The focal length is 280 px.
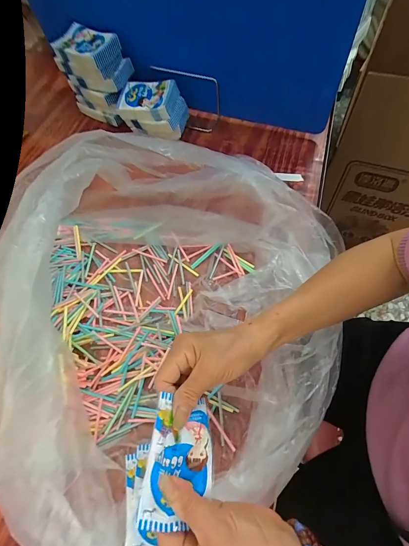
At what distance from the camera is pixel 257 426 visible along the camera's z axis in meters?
0.327

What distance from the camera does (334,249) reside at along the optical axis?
1.346 feet

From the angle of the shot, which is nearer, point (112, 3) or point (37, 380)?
point (37, 380)

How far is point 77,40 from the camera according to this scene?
1.780ft

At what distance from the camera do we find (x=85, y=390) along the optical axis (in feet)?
1.192

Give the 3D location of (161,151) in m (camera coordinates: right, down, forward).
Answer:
(-0.058, -0.164, 0.394)

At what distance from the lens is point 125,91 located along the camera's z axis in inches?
22.25

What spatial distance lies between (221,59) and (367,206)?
0.608m

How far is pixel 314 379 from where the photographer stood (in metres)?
0.330

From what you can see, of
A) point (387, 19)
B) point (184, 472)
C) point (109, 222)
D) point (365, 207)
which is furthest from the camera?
point (365, 207)

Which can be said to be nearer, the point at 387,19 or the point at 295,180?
the point at 295,180

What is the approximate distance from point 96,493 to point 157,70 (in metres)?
0.684

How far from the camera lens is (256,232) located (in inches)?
17.59

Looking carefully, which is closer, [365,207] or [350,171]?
[350,171]

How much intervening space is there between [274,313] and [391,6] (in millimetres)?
808

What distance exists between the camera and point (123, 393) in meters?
0.372

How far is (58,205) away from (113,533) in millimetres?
366

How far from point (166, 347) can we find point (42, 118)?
0.646 m

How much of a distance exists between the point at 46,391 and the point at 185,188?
12.57 inches

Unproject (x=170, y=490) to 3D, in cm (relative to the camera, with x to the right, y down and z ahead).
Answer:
(-2.7, 17.6, 21.8)

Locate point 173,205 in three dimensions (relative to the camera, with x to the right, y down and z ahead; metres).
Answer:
(-0.051, -0.110, 0.471)

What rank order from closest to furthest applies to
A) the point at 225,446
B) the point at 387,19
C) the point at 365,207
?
the point at 225,446
the point at 387,19
the point at 365,207

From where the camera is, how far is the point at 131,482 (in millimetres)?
308
